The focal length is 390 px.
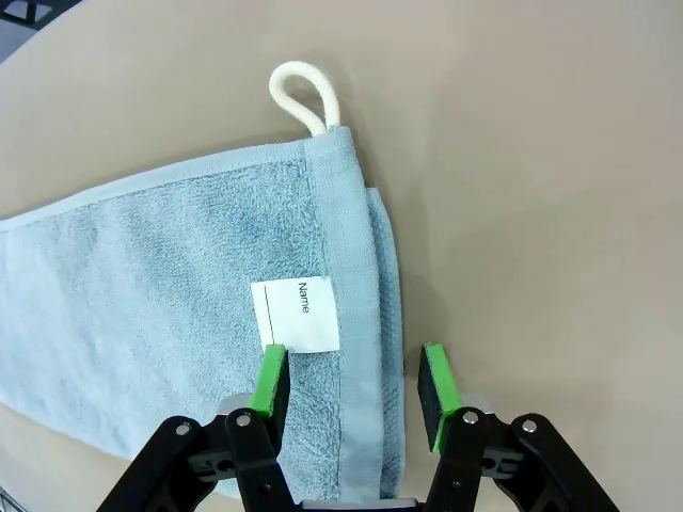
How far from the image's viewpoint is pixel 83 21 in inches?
6.05

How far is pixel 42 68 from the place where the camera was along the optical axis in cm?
16.8

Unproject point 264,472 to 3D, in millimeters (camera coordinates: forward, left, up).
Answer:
(83, 19, -50)

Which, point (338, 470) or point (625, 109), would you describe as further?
point (338, 470)

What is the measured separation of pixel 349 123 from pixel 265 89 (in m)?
0.038

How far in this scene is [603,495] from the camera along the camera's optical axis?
2.55 inches

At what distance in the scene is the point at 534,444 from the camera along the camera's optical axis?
8.6 cm

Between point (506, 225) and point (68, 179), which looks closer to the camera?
point (506, 225)

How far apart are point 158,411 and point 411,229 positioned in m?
0.180

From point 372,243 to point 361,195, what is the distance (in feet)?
0.059

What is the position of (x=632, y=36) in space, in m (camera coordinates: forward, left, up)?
(0.102, -0.114, 0.090)

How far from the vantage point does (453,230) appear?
140 millimetres

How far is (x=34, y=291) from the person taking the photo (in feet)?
0.693

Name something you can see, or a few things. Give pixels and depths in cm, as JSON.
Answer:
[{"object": "small white rectangular label", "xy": [297, 314], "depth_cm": 15.7}]

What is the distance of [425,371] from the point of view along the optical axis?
13.8cm

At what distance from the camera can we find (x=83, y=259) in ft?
0.616

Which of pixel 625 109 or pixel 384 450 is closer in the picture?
pixel 625 109

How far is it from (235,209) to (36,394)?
28.1 centimetres
